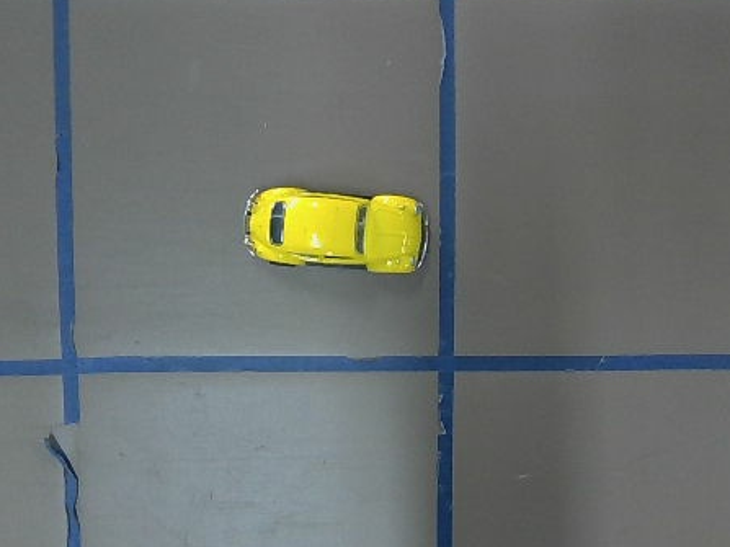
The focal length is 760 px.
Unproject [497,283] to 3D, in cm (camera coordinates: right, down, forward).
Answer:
(8.6, 0.6, 48.9)

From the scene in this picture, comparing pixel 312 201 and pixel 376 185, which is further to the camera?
pixel 376 185

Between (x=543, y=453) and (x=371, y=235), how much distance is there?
0.601 ft

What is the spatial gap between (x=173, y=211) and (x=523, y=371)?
0.815ft

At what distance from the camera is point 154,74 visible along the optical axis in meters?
0.491

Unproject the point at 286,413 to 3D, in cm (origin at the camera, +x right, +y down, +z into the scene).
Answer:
(-5.1, 9.2, 49.2)

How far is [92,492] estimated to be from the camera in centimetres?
49.4

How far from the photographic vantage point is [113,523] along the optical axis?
0.493 meters

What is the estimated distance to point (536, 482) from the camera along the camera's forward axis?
0.488m

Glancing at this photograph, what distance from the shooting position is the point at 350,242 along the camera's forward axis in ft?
1.496

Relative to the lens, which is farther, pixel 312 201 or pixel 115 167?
pixel 115 167

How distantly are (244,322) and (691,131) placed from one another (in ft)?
1.031

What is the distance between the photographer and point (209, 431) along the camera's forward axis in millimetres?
492

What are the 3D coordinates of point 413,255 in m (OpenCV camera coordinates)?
(0.030, -0.011, 0.467)

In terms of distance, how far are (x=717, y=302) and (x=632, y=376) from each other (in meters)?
0.073

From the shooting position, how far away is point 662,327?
485mm

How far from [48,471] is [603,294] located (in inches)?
14.94

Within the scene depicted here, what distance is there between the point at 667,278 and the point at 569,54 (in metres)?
0.157

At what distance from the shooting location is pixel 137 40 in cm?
49.1

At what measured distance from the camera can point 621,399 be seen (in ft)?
1.596

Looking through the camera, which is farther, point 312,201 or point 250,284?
point 250,284
